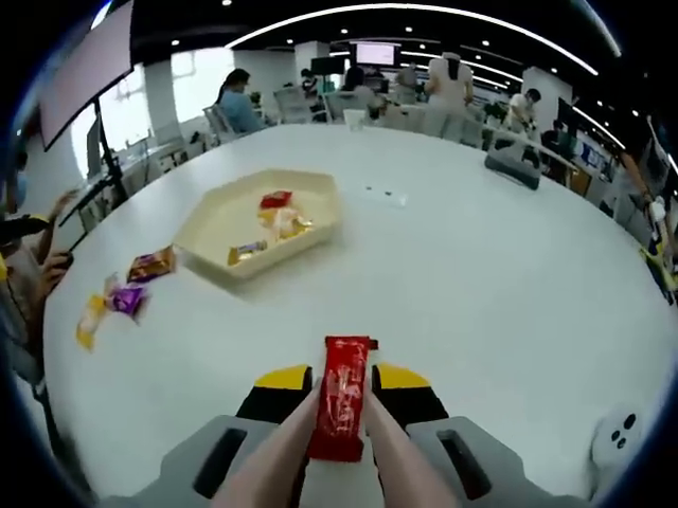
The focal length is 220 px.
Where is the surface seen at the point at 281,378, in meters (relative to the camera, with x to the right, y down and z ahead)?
(-0.027, 0.052, 0.087)

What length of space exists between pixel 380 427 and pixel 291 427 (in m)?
0.030

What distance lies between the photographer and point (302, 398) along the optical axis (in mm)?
75

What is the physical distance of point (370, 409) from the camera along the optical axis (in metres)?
0.073

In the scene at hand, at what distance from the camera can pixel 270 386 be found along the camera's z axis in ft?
0.260

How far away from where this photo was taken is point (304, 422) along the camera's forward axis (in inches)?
2.61

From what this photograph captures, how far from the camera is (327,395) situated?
0.291 feet

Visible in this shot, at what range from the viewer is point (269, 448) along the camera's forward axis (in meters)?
0.043

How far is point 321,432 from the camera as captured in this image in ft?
0.252

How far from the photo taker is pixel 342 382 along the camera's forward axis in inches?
3.68

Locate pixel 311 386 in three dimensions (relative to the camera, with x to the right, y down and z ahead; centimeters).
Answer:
(-1.4, 5.7, 8.9)

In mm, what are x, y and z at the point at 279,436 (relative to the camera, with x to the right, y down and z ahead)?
(-19, 52, 49)

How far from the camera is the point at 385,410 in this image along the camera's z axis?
0.066 metres
